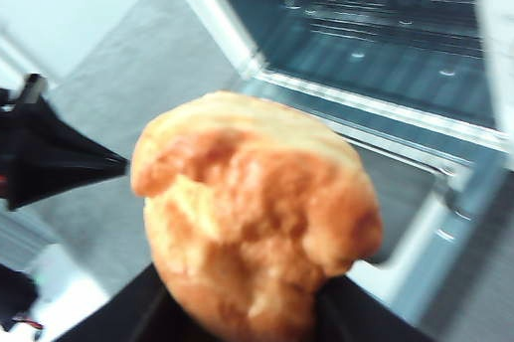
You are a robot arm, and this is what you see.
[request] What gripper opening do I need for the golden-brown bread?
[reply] 47 millimeters
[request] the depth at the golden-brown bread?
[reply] 80 millimeters
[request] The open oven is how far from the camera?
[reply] 479 millimeters
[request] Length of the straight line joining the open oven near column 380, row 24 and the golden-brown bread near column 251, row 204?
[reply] 447 millimeters
